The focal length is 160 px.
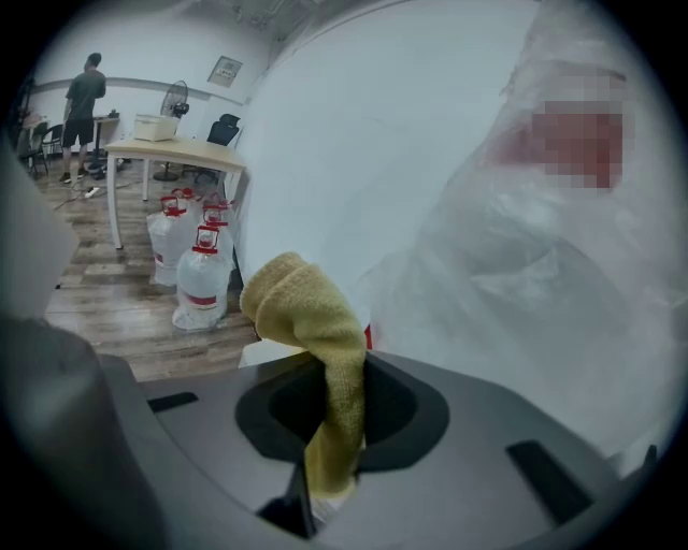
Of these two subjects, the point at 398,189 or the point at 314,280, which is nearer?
the point at 314,280

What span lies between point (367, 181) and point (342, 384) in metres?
0.393

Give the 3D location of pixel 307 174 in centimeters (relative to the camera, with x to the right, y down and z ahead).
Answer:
(-13.7, -34.6, 52.1)

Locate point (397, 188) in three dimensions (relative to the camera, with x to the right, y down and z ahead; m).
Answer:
(0.102, -0.170, 0.303)

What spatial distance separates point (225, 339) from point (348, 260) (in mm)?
870

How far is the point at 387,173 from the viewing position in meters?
0.317

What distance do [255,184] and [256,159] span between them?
0.256 m

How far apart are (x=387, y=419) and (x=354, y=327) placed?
5.5 centimetres

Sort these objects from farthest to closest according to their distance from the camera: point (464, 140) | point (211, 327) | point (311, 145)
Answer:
point (211, 327), point (311, 145), point (464, 140)

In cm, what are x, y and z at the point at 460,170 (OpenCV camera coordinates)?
(19.6, -17.6, 22.1)

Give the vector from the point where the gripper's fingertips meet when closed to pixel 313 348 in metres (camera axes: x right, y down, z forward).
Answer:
(-0.012, -0.009, -0.018)

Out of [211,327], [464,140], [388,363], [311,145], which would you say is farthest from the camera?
[211,327]

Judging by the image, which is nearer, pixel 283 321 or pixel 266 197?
pixel 283 321

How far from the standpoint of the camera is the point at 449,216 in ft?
0.789

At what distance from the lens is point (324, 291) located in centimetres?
8.9

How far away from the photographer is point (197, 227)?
603 millimetres

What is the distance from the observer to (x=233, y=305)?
0.929m

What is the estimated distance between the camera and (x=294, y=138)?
2.000 ft

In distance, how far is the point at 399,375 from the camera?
0.069 meters

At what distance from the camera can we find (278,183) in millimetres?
672

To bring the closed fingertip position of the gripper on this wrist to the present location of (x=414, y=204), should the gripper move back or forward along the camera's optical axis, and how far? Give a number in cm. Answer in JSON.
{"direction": "forward", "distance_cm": 17.6}

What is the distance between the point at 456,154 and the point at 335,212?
0.308m

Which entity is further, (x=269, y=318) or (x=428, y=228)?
(x=428, y=228)

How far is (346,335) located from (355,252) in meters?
0.305

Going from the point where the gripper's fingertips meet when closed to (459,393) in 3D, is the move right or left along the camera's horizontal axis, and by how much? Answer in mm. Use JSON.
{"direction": "right", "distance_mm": 53}

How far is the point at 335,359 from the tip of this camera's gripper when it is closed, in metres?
0.024

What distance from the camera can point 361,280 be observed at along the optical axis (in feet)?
1.210
